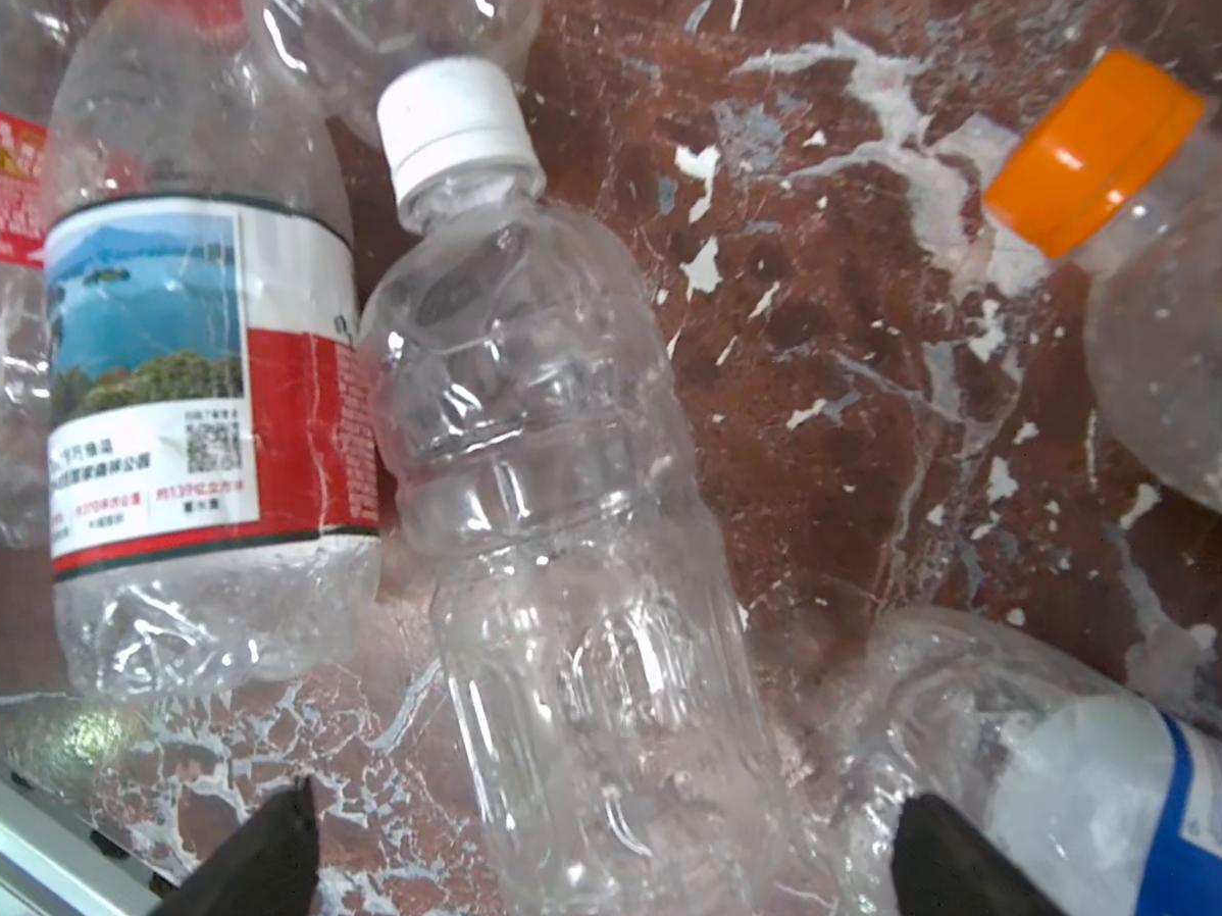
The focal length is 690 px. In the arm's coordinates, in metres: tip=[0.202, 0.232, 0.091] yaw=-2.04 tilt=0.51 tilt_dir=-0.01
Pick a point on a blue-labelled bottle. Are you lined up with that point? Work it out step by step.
Blue-labelled bottle: pixel (1179, 831)
Going straight down, the gripper lands at: (621, 744)
Gap right in the image: about 0.092 m
Gap up in the image: about -0.014 m
Image right, in the arm's axes = (cos(yaw), sin(yaw)) = (cos(-2.04), sin(-2.04)) = (-0.452, -0.892)
Image up, in the arm's axes = (-sin(yaw), cos(yaw)) = (0.892, -0.452)
Move = gap right * image right + gap up * image up = 0.092 * (-0.452, -0.892) + (-0.014) * (0.892, -0.452) = (-0.054, -0.076) m
New position = tip + move = (0.202, 0.232) + (-0.054, -0.076) = (0.148, 0.156) m
Distance to move = sqrt((-0.054)^2 + (-0.076)^2) = 0.093 m
Lined up (within 0.02 m)? 0.093 >= 0.02, so no
